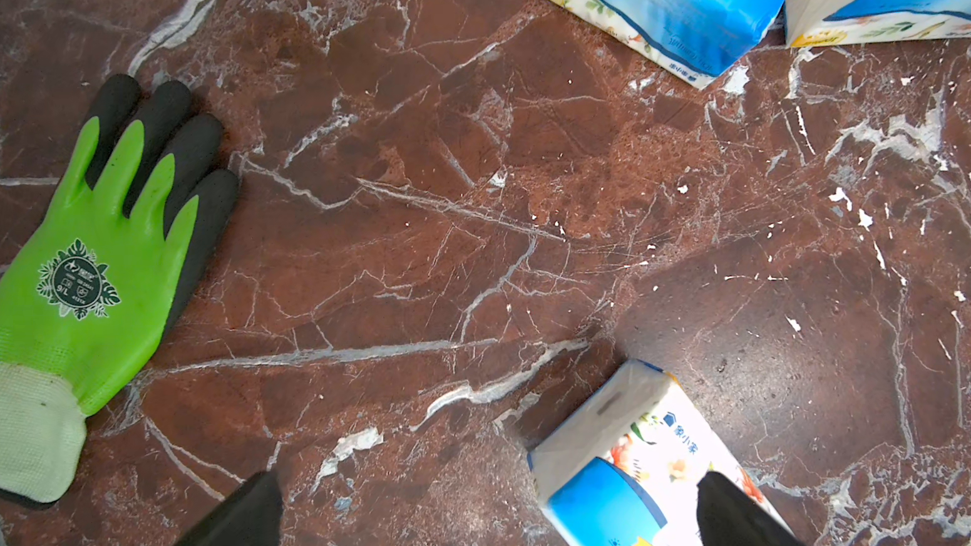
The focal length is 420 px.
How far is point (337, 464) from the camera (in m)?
0.270
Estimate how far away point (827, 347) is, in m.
0.283
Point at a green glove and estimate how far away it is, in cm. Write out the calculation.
Location: (84, 305)
Edges: (20, 251), (163, 333)
Size in pixels = √((163 - 20)² + (333 - 251)²) = 165 px
Actual size ≈ 9.4 cm
Depth = focal length · actual size / size in pixels = 420 · 9.4 / 165 = 23.9 cm
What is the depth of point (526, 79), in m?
0.280
